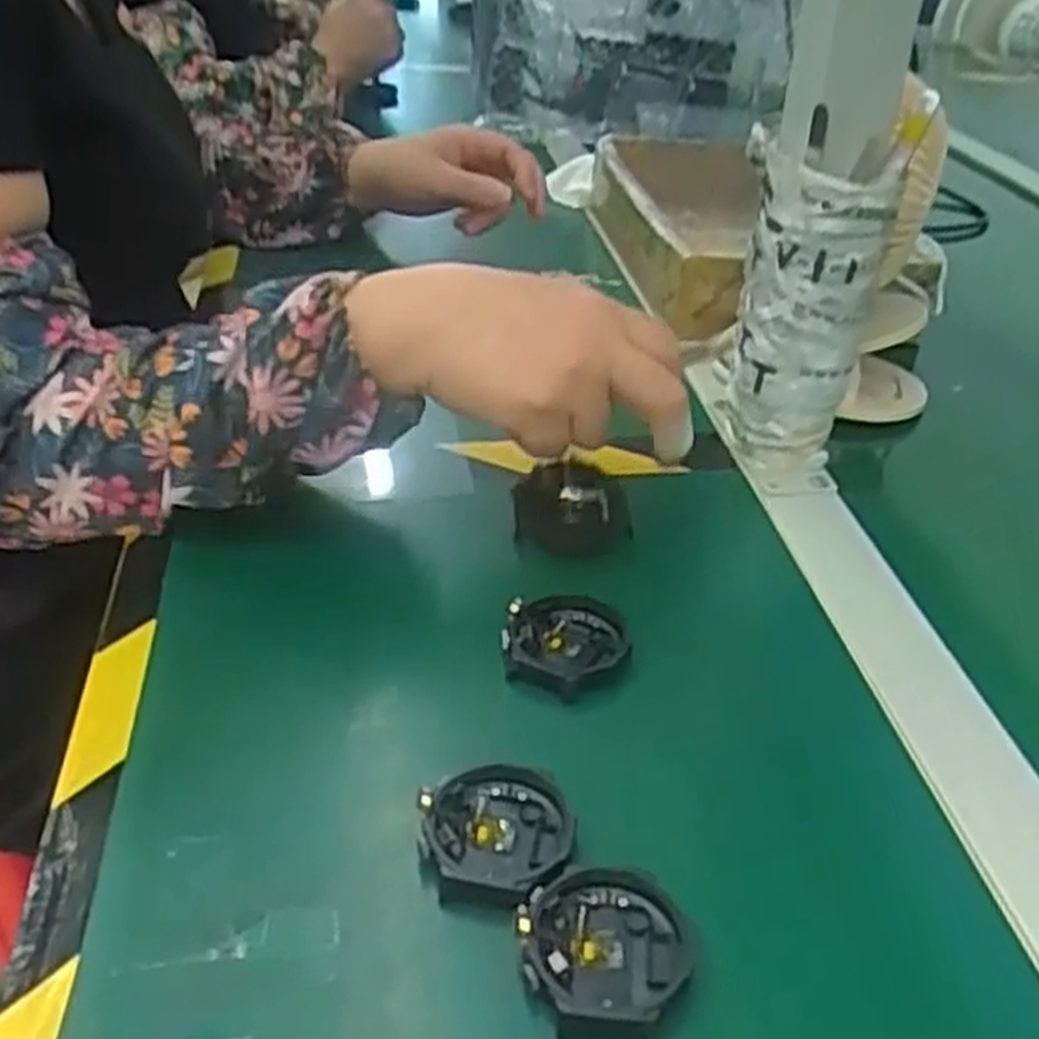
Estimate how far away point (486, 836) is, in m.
0.337
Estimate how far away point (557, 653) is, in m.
0.415
